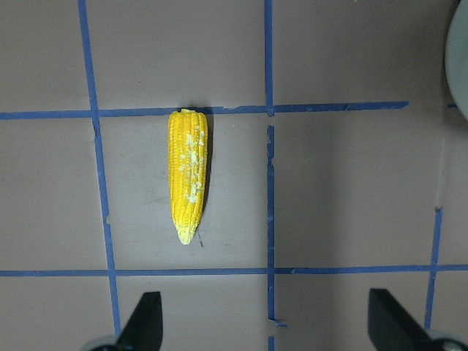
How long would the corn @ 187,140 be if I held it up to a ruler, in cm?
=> Roughly 18.3 cm at its longest.
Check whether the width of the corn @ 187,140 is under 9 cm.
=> Yes
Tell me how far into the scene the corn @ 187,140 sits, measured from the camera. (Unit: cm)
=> It's 42.5 cm away.
